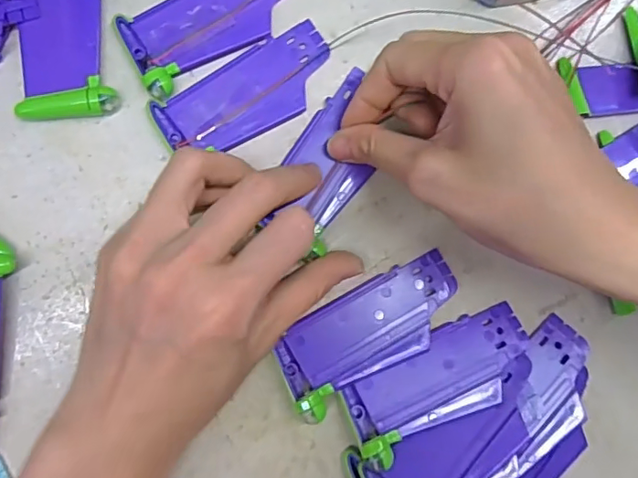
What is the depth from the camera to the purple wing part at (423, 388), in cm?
23.7
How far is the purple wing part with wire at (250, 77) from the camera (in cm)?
25.0
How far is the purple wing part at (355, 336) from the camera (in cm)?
24.1
